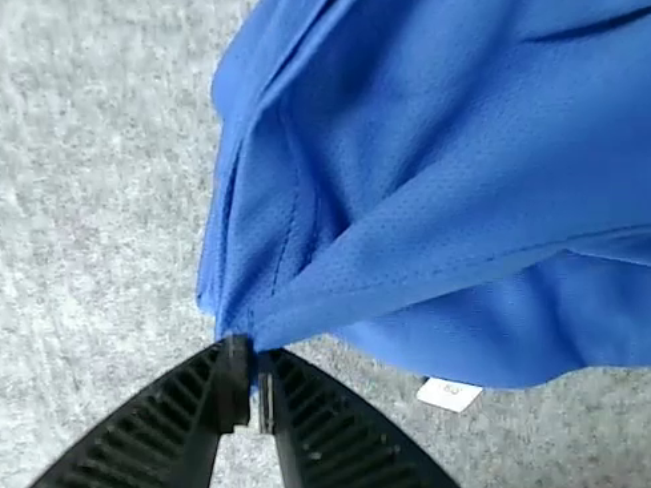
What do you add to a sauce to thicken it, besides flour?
Cornstarch
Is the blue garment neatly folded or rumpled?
It's rumpled, with loose folds.
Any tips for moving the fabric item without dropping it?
Keep a firm pinch on the cloth and lift slowly so it doesn't slip out or snag.
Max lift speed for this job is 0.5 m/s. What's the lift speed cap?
0.5 m/s
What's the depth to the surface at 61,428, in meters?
0.180 meters
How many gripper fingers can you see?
Two gripper fingers are visible.
